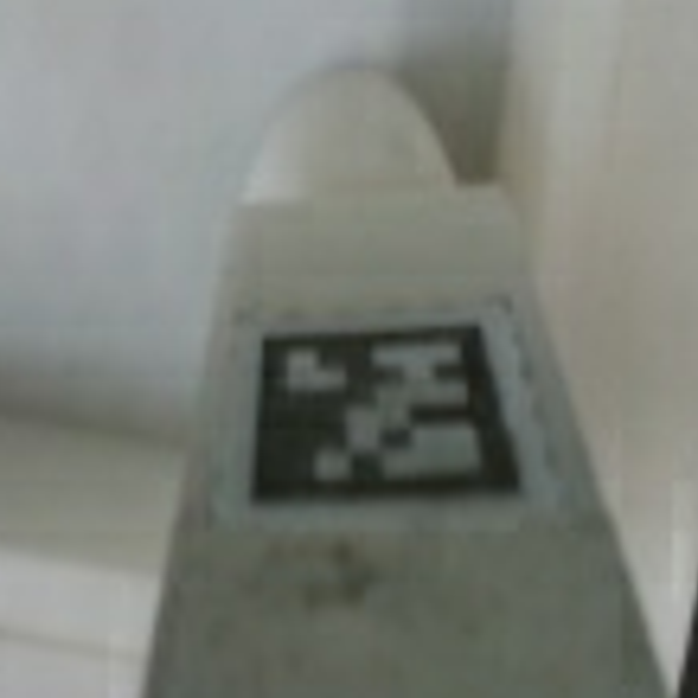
### Distance of pixel <688, 521> from the lens?
about 13.0 centimetres

### Looking at this photo, would you say pixel <92, 451> is nearer to the camera than pixel <675, 240>?
no

### What is the distance between the camera and pixel <86, 240>?
about 14.4 centimetres

### does pixel <681, 643> exceed 30 centimetres in distance from the camera
no

### Given pixel <41, 118> and pixel <477, 534>, return the one closer to the camera.
pixel <477, 534>

### How far is pixel <675, 240> located from pixel <41, 118>?
about 8.4 centimetres

### Next, the distance between pixel <681, 643> and pixel <86, 240>.
about 8.7 centimetres

